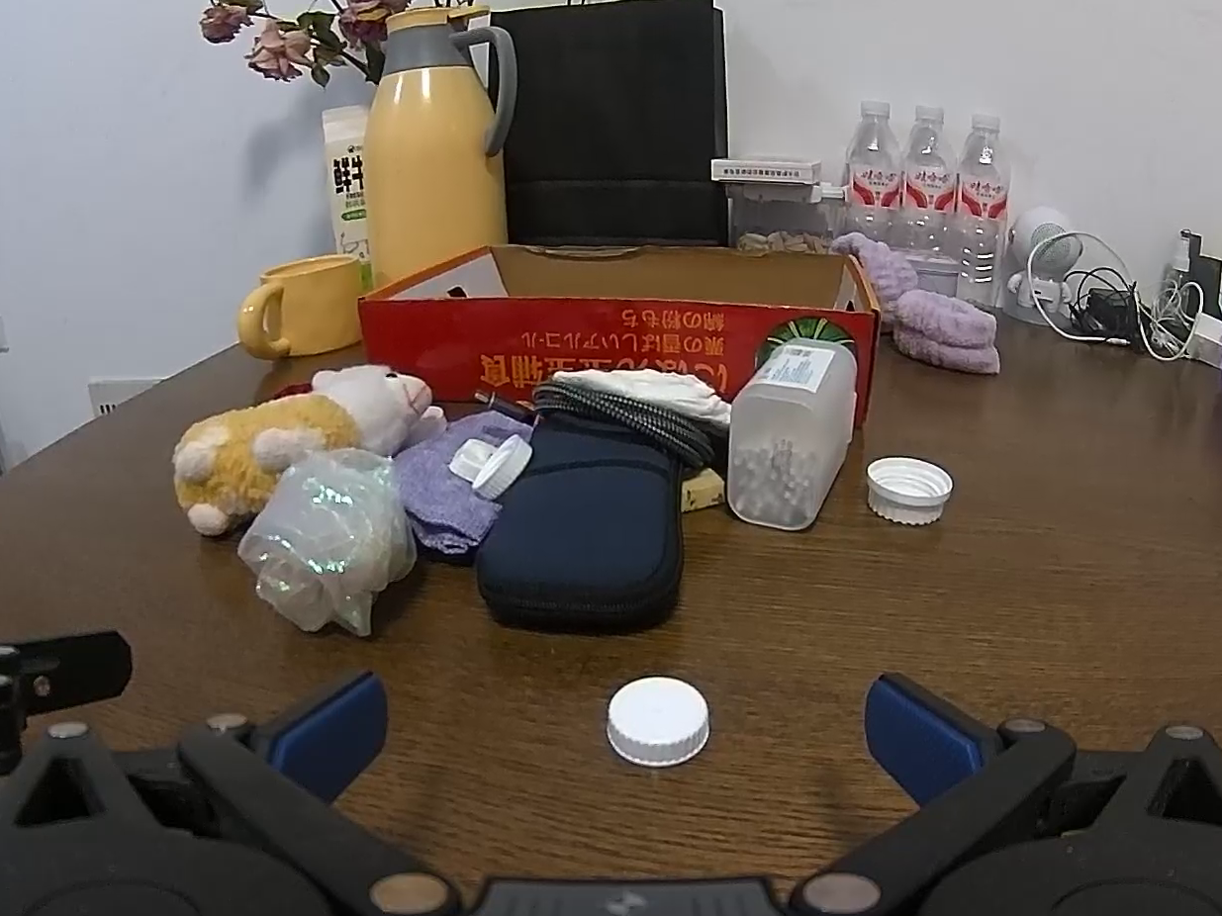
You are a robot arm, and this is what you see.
- To move the view from the thermos at column 434, row 177 over to the white cap at column 659, row 721, should the frame pan left or right?
= right
- A point further along the ray from the thermos at column 434, row 177 past the white cap at column 659, row 721 lies on which side of the white cap at column 659, row 721, left or right?
= right
- Suppose a cable pulls the white cap at column 659, row 721 and the thermos at column 434, row 177 toward the lens at the same speed. Does the thermos at column 434, row 177 arrive first?
= no
- Suppose a person claims the white cap at column 659, row 721 is closer to the lens than the thermos at column 434, row 177. Is that person wrong or right?
= right
